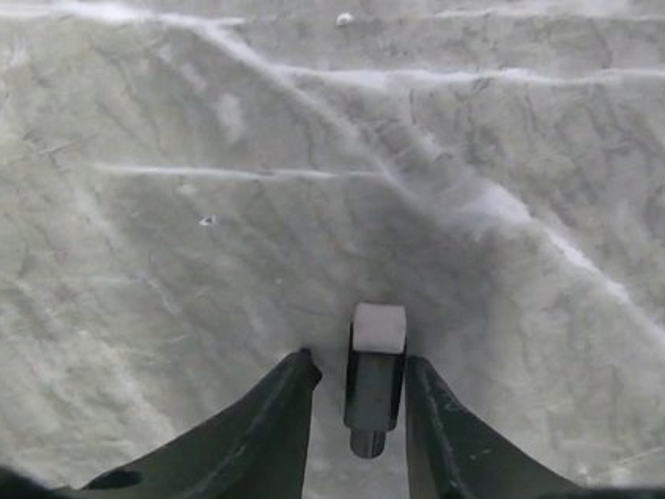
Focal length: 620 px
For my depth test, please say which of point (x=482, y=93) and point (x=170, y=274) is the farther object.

Point (x=170, y=274)

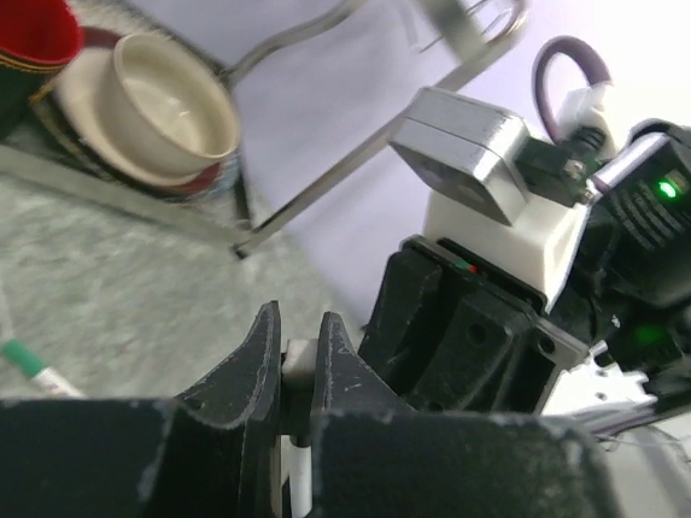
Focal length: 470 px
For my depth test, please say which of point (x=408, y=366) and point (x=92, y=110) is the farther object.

Point (x=92, y=110)

